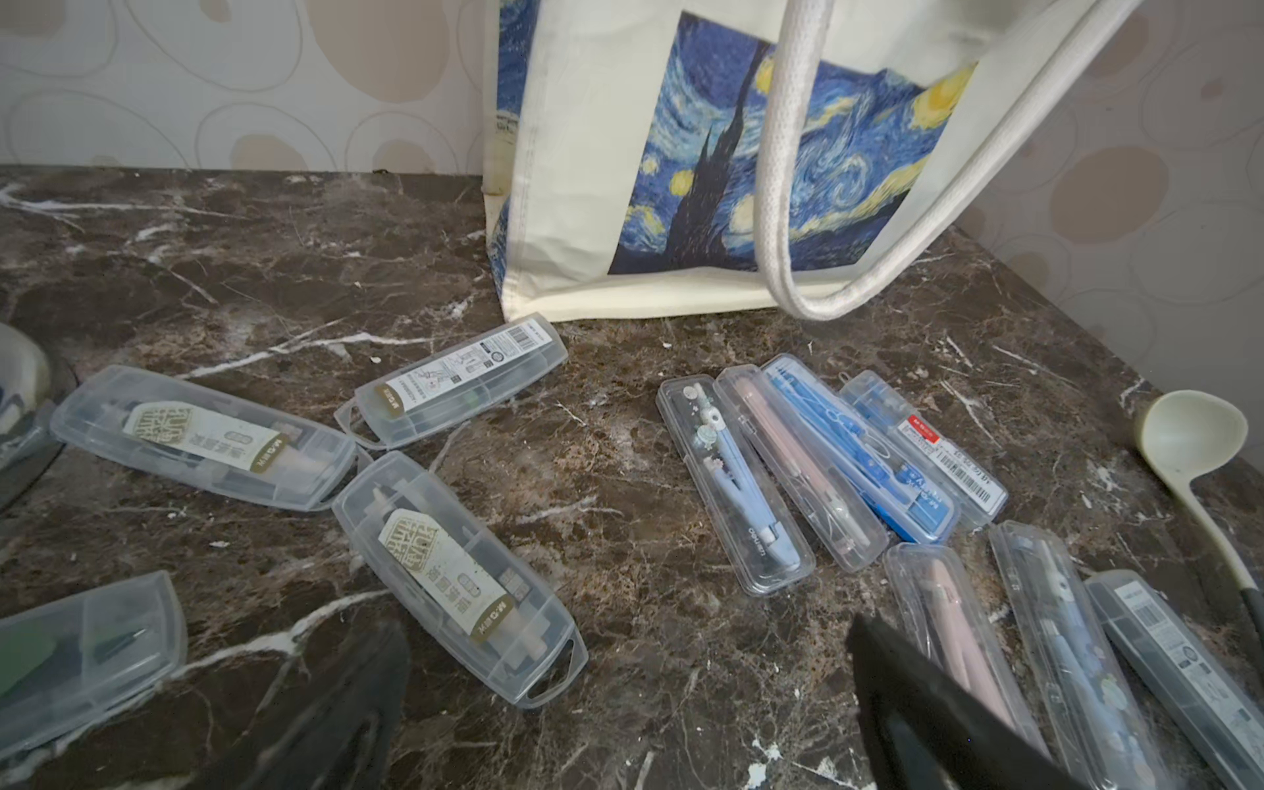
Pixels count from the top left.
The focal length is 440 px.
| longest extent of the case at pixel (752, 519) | 0.137 m |
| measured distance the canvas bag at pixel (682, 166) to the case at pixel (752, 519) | 0.189 m |
